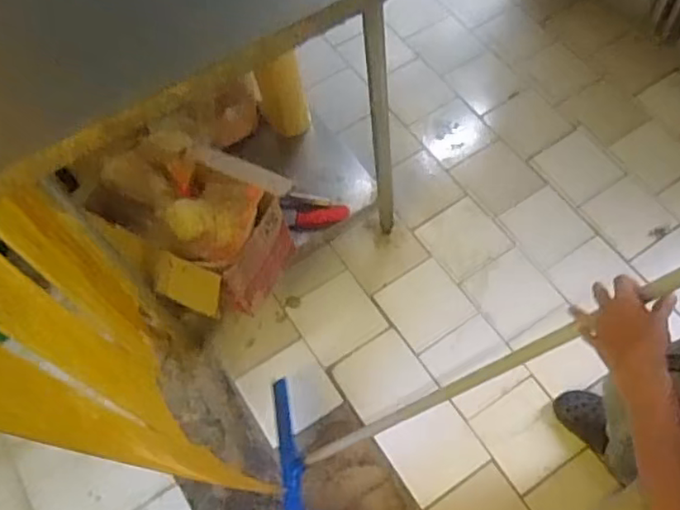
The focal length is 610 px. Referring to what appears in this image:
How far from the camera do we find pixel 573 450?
138.4 cm

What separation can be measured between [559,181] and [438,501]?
95.8 centimetres

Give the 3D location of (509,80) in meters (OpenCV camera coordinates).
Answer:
(0.547, -0.562, 1.949)

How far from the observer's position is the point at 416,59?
2.033m

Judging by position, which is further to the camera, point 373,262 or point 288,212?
point 373,262

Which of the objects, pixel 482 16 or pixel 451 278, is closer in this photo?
pixel 451 278

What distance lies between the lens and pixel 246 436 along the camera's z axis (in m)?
1.500

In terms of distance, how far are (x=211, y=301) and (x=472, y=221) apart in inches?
32.02

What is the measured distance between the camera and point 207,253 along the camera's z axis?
1251mm

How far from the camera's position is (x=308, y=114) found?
1668 millimetres

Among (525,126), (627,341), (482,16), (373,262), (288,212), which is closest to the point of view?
(627,341)

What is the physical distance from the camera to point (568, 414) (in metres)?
1.388

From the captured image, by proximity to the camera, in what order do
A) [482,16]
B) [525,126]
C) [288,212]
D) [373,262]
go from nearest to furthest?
[288,212]
[373,262]
[525,126]
[482,16]

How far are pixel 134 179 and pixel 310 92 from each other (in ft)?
2.963

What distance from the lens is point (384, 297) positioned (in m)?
1.616

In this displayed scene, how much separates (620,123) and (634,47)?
276 millimetres

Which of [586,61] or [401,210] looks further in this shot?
[586,61]

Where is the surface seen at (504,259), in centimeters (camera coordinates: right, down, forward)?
(44.6, 1.1, 162.6)

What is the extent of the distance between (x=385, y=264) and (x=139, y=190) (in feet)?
2.141

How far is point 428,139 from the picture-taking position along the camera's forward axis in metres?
1.894

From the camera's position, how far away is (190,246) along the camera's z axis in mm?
1268

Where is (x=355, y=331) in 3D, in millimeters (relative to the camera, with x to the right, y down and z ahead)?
(42, 201, 1582)

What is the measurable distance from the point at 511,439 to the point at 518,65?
1.203m
